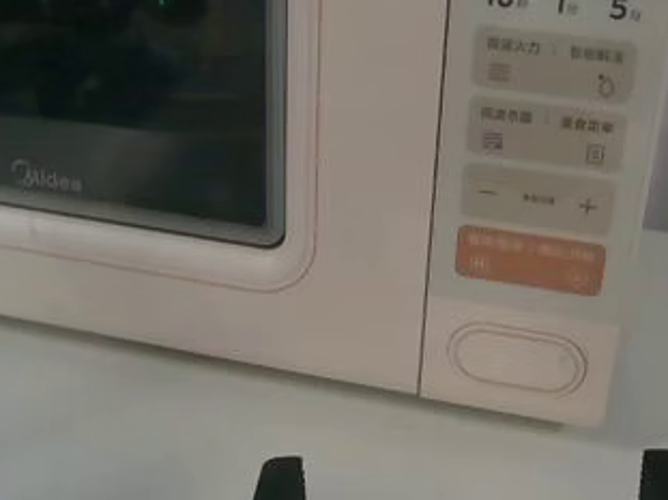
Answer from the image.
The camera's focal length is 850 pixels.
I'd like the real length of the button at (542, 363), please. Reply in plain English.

From one end to the other, the button at (542, 363) is roughly 5.7 cm.

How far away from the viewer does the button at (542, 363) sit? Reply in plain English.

The range from the camera to the button at (542, 363) is 35.1 cm.

